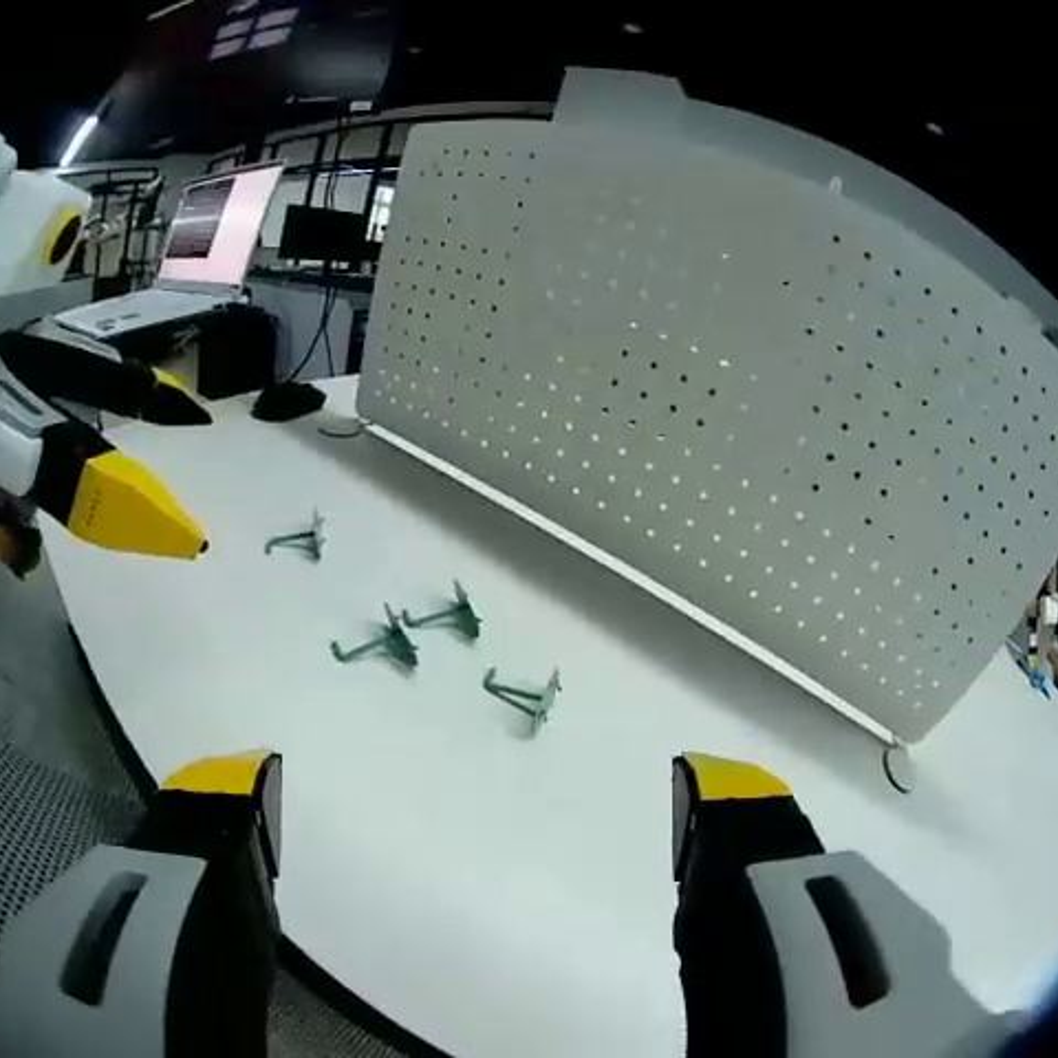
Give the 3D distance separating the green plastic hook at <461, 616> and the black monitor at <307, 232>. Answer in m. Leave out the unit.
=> 2.859
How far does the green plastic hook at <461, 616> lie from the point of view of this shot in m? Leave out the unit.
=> 0.308
